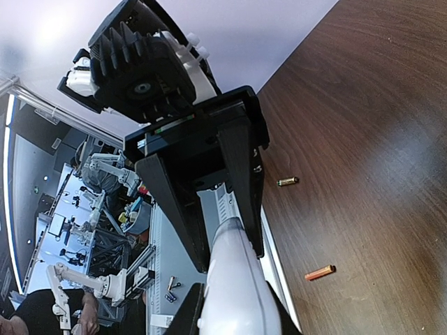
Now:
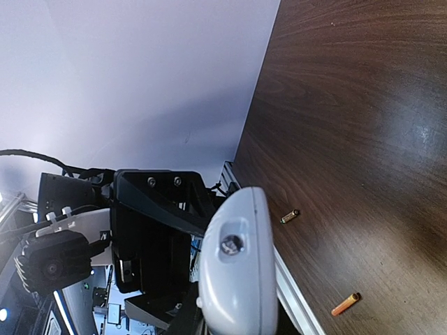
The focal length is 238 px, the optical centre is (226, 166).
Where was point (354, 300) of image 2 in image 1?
[329, 271]
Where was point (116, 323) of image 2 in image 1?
[57, 235]
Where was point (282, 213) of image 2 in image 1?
[279, 176]
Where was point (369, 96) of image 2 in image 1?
[399, 112]
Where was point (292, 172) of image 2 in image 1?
[303, 143]
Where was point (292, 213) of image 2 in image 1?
[291, 179]
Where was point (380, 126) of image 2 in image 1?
[399, 139]
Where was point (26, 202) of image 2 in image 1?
[18, 87]
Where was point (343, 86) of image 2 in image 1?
[379, 93]
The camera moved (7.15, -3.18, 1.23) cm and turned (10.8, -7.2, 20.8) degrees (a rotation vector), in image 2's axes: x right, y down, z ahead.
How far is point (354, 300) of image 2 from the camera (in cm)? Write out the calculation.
In image 1: (329, 271)
Lens distortion: too large to triangulate
Depth by eye ~ 21.6 cm
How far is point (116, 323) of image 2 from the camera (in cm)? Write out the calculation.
In image 1: (57, 235)
Lens distortion: too large to triangulate
Depth by eye ~ 267.6 cm
